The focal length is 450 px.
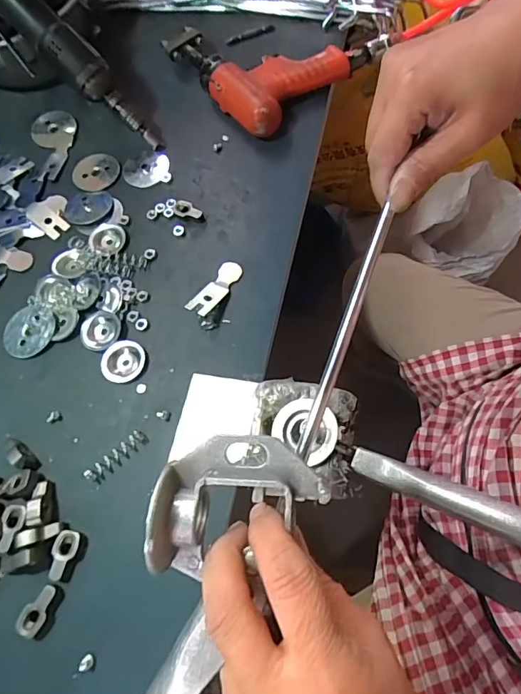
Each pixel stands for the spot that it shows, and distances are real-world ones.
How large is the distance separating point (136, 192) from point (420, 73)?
0.33m

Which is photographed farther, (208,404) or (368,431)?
(368,431)

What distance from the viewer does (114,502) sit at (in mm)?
363

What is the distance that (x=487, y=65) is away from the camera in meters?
0.20

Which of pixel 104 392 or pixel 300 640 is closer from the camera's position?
pixel 300 640

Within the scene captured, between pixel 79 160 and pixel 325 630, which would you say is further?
pixel 79 160

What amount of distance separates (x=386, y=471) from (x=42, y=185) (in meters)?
0.43

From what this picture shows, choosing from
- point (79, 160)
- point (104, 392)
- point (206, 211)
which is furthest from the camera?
point (79, 160)

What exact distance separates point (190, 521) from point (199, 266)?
261 millimetres

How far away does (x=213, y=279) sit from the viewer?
41.4 centimetres

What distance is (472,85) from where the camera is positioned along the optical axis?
20.0 cm

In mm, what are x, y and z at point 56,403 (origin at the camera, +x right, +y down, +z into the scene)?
(-160, 42, 395)

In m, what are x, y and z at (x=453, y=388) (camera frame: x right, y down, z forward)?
(0.225, 0.046, 0.502)

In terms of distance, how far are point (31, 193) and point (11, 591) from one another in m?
0.35

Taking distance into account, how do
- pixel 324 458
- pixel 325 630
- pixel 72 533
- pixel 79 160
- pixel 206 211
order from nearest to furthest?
pixel 325 630 < pixel 324 458 < pixel 72 533 < pixel 206 211 < pixel 79 160

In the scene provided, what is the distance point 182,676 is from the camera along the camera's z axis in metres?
0.21

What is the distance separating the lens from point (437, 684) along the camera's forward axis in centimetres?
39.3

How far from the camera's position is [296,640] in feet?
0.58

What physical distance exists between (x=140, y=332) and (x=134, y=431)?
0.276ft

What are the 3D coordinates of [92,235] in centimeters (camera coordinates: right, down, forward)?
(-15.4, -10.7, 44.1)

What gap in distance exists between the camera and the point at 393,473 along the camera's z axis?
301 mm

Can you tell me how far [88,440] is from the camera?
14.98 inches

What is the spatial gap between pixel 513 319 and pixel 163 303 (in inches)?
15.11
